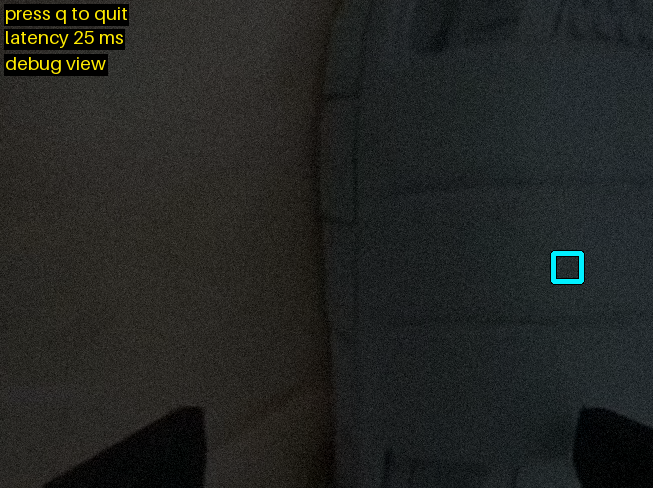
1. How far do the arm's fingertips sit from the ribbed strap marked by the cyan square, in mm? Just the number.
48
